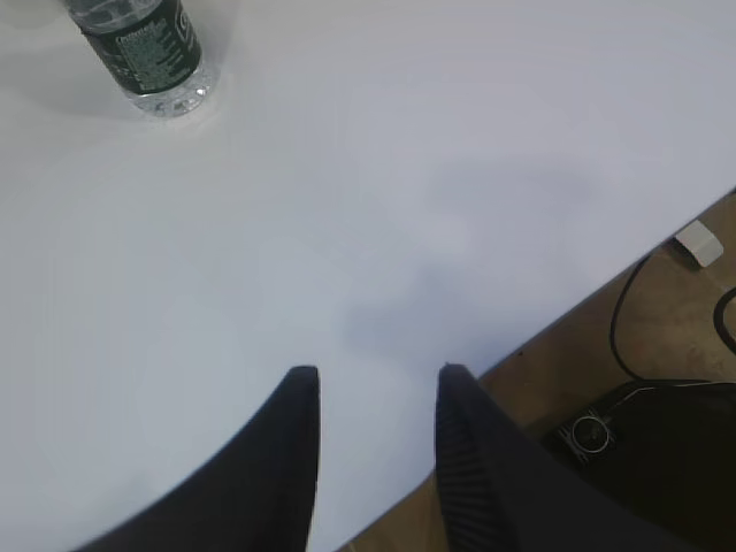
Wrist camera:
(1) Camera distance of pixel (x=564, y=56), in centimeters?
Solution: Depth: 38.7 cm.
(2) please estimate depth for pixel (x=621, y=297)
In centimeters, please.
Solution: Looks like 111.7 cm.
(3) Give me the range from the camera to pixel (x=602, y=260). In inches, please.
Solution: 12.9 in, roughly.
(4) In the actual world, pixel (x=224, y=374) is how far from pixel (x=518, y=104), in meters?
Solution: Roughly 0.251 m.
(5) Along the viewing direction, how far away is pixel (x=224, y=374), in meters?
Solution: Approximately 0.318 m.
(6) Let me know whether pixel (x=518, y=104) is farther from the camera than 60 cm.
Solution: No
